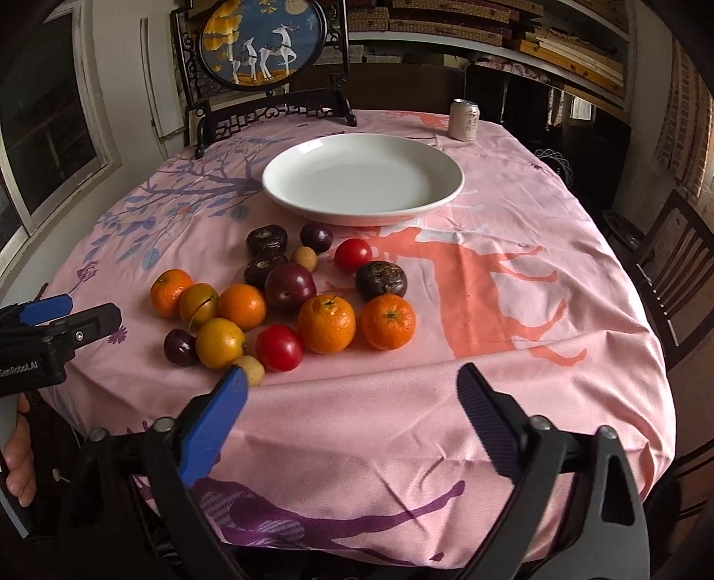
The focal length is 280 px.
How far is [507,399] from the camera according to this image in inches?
3.03

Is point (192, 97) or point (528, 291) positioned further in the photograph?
point (192, 97)

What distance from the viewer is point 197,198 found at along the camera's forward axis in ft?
1.180

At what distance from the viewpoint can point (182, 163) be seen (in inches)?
19.90

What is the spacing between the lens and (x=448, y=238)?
10.44 inches

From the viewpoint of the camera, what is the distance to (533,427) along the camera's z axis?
0.203 ft

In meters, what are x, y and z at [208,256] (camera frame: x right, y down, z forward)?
(-0.155, -0.038, 0.265)

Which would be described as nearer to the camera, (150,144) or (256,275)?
(256,275)

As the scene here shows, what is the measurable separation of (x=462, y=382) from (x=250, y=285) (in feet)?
0.534

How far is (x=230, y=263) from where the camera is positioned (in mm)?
254

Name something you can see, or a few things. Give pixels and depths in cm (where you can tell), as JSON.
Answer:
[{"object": "empty white plate", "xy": [363, 178], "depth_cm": 34.6}, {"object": "wooden chair", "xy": [673, 267]}, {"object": "tablecloth", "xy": [512, 312], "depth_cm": 20.1}, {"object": "dark stand", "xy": [263, 43]}]

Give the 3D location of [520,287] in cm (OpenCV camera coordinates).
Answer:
(15.2, -0.3, 21.7)

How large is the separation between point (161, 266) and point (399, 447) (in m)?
0.298

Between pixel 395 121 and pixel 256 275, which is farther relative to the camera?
pixel 395 121

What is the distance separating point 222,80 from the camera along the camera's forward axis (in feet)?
1.448

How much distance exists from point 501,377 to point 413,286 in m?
0.105

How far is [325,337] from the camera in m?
0.170

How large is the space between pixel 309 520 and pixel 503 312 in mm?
203
